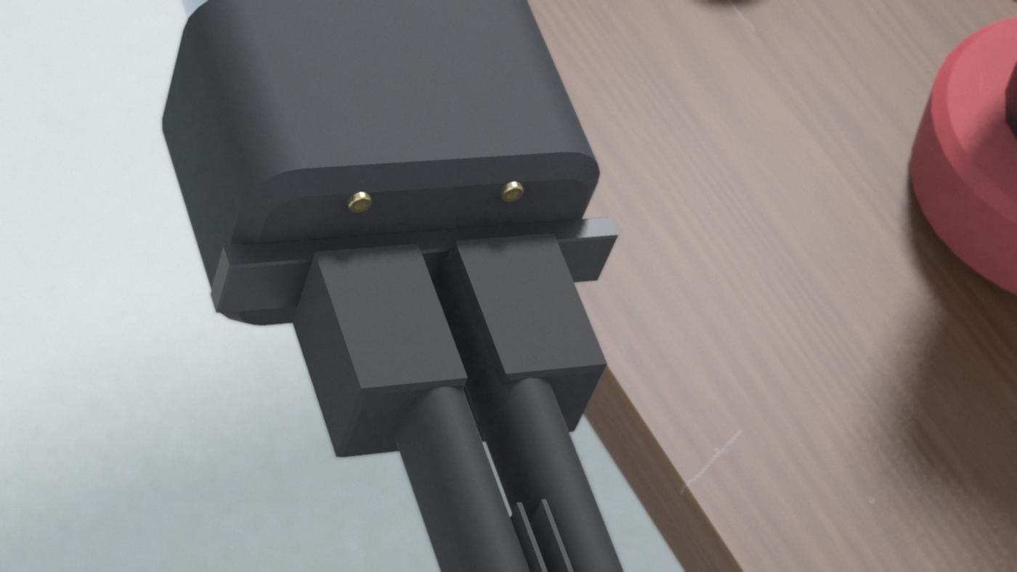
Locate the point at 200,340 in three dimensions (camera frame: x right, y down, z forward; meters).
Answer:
(-0.234, 0.041, 1.913)

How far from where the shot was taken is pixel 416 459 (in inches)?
19.73

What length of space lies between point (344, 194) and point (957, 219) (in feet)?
1.02

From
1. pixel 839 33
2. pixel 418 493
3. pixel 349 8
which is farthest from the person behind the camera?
pixel 839 33

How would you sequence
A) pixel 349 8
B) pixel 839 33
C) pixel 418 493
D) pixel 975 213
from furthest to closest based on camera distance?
pixel 839 33, pixel 975 213, pixel 349 8, pixel 418 493

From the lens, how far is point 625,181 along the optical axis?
2.592ft

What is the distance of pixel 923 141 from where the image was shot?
789 millimetres

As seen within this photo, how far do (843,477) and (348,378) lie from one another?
26.1 centimetres

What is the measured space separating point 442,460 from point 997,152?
328 millimetres

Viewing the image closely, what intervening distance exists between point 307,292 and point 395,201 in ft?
0.09

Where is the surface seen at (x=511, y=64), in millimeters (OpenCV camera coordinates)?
(1, -48, 545)

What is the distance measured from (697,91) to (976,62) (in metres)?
0.09

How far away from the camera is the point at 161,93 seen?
6.797ft

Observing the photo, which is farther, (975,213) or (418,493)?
(975,213)

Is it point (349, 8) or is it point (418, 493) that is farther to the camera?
point (349, 8)

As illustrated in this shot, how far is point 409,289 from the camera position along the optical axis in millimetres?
515

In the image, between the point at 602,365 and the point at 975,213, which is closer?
the point at 602,365

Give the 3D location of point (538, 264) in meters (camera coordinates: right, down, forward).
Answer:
(0.006, -0.004, 0.529)

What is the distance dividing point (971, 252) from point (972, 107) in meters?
0.04

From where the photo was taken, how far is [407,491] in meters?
1.85

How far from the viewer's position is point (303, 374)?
6.244 ft

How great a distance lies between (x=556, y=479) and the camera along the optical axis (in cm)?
49.5

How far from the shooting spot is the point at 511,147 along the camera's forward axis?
1.735 feet
